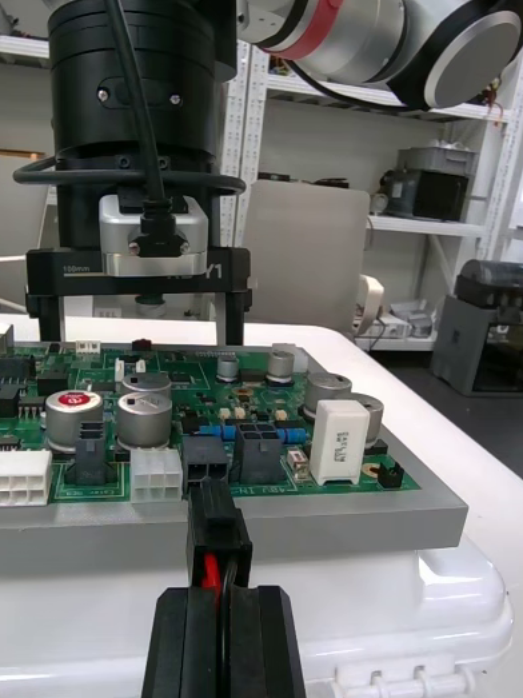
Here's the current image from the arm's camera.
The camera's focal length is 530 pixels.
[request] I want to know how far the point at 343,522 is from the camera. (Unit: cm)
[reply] Around 15.3 centimetres
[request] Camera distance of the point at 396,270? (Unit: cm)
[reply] Around 344.8 centimetres
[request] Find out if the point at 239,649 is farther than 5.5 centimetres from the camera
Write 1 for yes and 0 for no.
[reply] 1
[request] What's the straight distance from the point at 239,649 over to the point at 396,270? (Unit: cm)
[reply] Around 351.5 centimetres
